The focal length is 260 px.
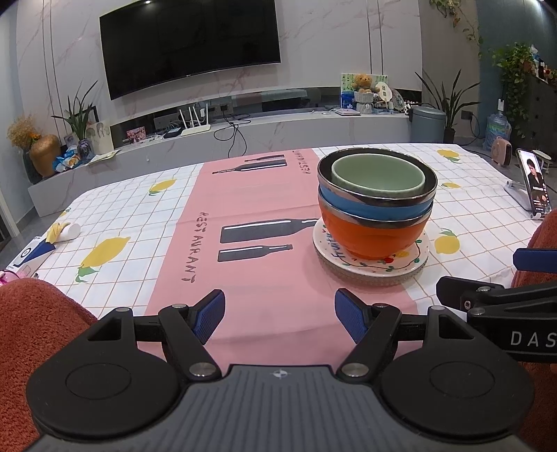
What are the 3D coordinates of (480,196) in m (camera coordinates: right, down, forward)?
(0.396, -0.070, 0.395)

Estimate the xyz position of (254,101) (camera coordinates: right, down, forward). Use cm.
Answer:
(-17.0, -88.8, 160.2)

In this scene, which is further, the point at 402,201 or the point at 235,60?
the point at 235,60

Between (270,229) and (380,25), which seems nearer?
(270,229)

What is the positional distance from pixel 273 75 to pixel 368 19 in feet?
2.696

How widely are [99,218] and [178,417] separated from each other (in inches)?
21.82

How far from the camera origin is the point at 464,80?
4.781 ft

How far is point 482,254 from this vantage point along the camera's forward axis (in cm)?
27.3

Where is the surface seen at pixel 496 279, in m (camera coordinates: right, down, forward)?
(0.271, 0.058, 0.235)

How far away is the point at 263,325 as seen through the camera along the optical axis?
234 mm

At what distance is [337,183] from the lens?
24.9cm

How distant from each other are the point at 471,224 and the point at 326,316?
0.291 metres

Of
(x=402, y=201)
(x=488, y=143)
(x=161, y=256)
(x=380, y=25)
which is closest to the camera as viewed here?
(x=402, y=201)

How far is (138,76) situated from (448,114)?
2.190 m

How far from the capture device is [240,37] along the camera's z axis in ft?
4.069

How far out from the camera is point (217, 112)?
1584 mm

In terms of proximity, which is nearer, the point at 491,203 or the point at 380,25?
the point at 491,203

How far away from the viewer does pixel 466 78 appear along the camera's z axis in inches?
56.84

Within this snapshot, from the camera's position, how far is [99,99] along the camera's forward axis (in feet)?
4.414

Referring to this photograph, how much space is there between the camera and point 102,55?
115.3 centimetres

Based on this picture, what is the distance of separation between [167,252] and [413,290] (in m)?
0.316

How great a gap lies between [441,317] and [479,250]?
294 mm

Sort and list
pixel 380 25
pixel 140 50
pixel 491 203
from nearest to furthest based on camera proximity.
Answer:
pixel 491 203
pixel 140 50
pixel 380 25
